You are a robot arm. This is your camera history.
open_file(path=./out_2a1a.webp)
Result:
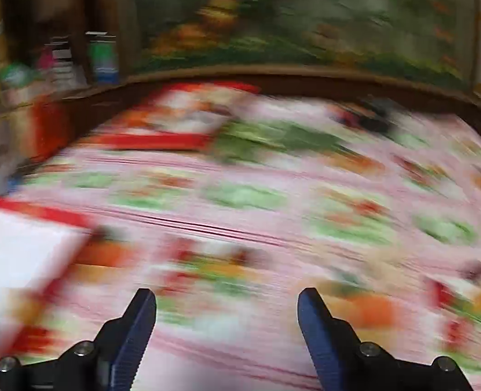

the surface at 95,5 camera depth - 44 inches
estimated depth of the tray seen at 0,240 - 10 inches
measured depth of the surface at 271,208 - 11 inches
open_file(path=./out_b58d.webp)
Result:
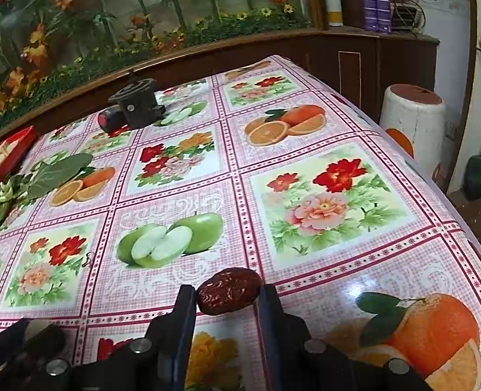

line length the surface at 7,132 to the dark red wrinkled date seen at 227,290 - 54 inches
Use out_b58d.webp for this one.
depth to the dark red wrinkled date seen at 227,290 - 4 inches
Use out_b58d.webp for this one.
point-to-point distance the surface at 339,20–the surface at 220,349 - 55 inches
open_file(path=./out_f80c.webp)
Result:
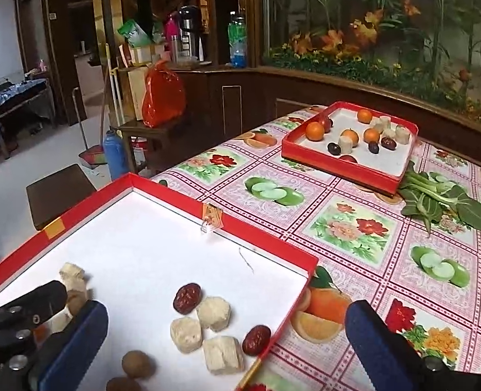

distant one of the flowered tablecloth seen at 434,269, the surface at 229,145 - the surface at 229,145
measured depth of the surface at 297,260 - 9 inches
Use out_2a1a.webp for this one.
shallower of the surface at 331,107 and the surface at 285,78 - the surface at 331,107
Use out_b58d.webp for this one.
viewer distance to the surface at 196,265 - 7 inches
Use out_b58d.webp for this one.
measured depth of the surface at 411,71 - 39 inches
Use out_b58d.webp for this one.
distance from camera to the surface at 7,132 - 36 inches
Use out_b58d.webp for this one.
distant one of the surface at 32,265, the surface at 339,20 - the surface at 339,20
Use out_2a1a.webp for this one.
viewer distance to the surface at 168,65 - 48 inches
